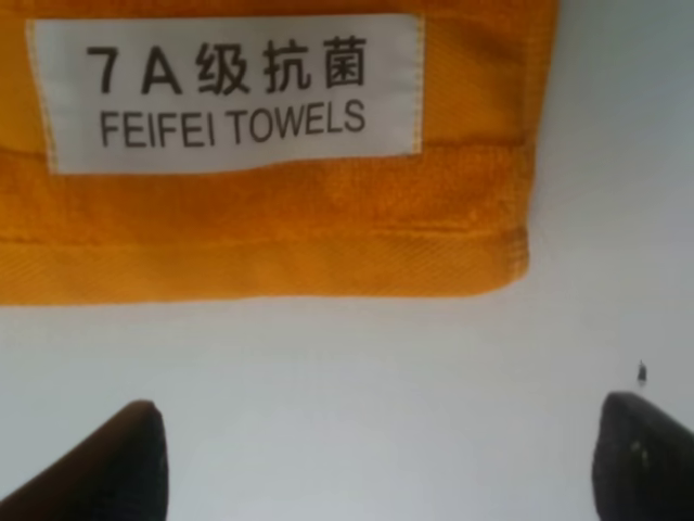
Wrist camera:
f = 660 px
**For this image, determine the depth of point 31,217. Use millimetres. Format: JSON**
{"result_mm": 145}

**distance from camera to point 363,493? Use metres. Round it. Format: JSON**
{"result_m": 0.19}

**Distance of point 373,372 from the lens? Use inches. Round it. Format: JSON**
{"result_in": 7}

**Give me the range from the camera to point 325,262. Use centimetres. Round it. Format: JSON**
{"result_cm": 16}

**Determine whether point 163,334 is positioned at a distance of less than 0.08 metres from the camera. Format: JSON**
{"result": false}

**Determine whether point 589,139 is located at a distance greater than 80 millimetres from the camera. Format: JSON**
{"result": true}

